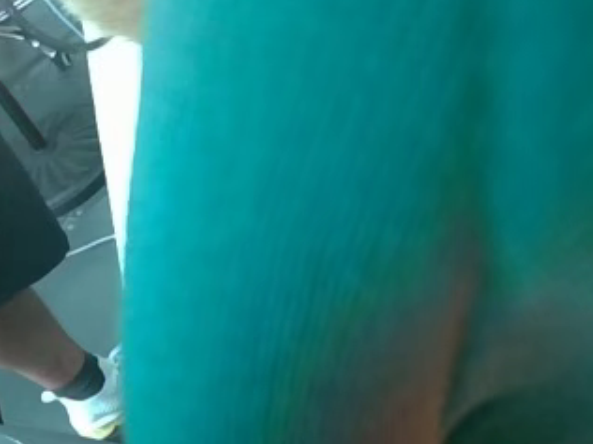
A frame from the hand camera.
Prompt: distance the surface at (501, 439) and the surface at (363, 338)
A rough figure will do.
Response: 2 centimeters

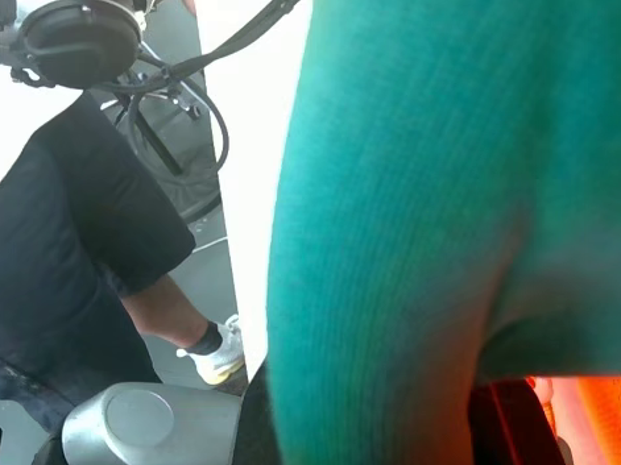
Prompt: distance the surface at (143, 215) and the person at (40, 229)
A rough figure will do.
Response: 22 centimeters

